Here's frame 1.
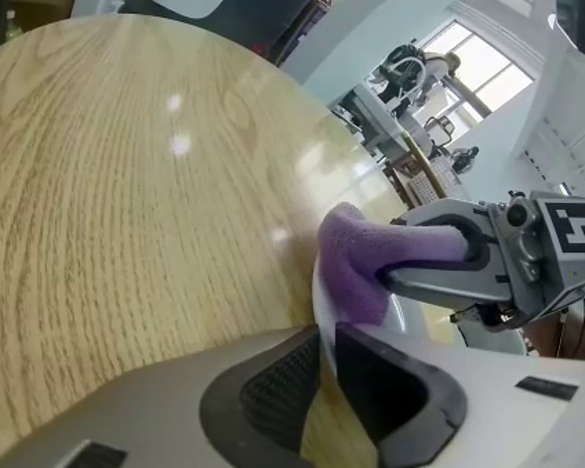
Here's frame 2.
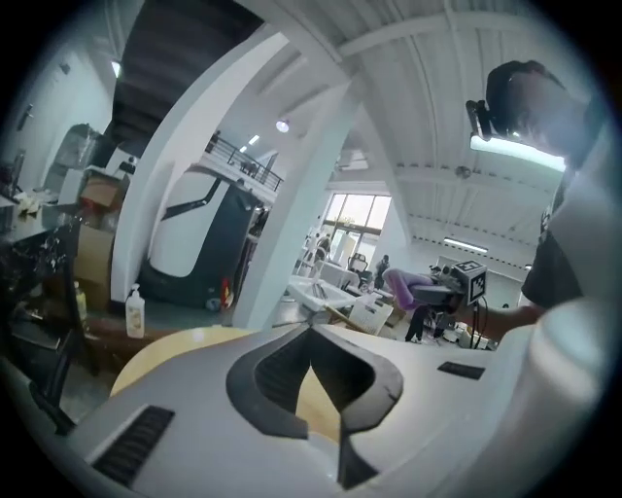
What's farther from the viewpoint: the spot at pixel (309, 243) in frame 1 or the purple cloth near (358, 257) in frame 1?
spot at pixel (309, 243) in frame 1
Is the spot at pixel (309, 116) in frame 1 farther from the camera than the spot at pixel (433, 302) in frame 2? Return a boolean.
True
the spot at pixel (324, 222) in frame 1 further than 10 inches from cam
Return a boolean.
False
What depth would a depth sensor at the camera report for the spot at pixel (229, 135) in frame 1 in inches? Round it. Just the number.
6
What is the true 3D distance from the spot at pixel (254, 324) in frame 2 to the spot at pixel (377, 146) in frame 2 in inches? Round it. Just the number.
92
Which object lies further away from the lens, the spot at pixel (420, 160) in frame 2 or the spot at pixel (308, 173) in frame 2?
spot at pixel (420, 160) in frame 2
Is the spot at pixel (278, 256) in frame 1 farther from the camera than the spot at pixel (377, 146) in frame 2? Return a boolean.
False
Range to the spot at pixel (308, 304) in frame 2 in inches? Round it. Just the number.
31
